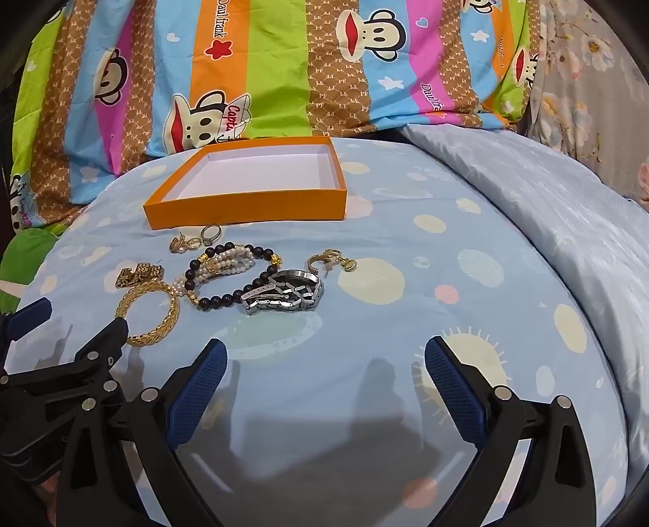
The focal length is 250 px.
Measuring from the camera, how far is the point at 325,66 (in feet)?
1.498

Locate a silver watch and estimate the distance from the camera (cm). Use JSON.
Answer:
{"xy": [284, 296], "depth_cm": 15.8}

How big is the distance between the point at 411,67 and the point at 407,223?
0.572 meters

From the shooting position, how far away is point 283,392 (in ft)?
0.400

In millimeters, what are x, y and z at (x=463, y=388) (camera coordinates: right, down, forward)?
(49, 41, 72)

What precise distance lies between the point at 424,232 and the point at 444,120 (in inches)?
18.90

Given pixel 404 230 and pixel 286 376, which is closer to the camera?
pixel 286 376

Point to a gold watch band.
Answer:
(140,274)

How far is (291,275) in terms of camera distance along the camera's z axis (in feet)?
0.532

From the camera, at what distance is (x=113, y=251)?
20.1 cm

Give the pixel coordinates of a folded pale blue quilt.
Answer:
(548, 211)

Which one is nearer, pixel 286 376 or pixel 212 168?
pixel 286 376

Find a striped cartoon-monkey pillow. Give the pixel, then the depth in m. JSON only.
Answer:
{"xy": [284, 73], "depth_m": 0.432}

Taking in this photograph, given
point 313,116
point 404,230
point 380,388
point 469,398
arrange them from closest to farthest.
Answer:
point 469,398 < point 380,388 < point 404,230 < point 313,116

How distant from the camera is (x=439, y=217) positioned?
0.245 meters

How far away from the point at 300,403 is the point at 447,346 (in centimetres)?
7.8

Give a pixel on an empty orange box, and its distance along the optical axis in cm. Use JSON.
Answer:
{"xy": [248, 207], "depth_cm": 21.8}

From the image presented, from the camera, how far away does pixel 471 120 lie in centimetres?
52.5

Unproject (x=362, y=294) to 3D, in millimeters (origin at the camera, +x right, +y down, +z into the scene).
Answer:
(25, 15, 170)

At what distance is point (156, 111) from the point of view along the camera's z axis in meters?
0.403

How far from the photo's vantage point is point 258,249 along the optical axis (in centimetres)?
19.0

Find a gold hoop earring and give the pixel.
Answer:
(331, 260)

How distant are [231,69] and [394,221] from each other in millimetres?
536
